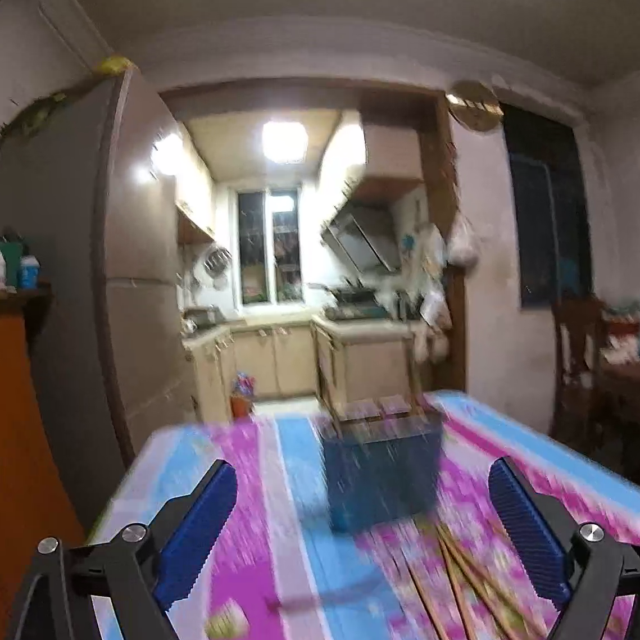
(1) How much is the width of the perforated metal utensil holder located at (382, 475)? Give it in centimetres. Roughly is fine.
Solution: 14 cm
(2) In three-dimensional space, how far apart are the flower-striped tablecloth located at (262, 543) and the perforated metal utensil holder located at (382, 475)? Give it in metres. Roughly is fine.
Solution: 0.17 m
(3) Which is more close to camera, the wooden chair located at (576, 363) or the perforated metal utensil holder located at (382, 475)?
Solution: The perforated metal utensil holder
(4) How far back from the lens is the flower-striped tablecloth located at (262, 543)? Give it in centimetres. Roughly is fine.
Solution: 37 cm
